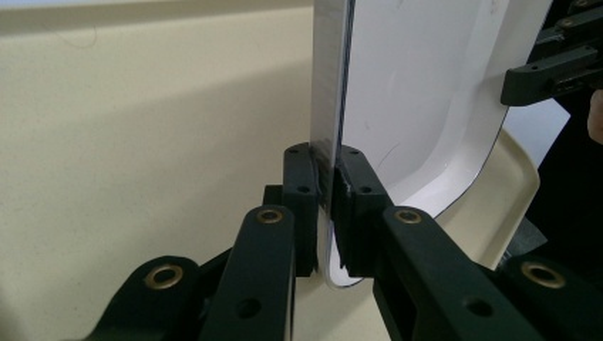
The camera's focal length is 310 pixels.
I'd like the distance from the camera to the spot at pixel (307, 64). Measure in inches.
9.6
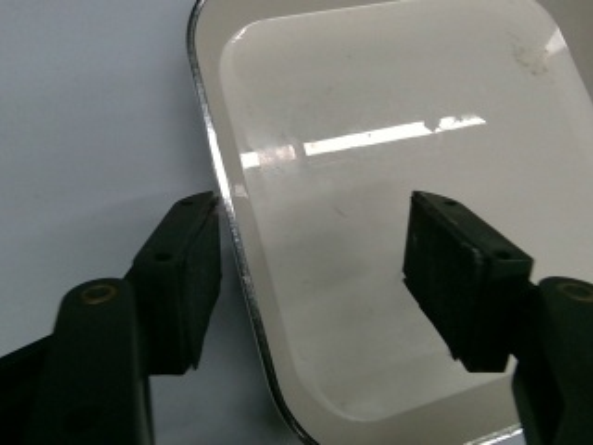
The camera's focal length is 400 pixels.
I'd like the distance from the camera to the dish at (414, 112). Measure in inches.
5.5
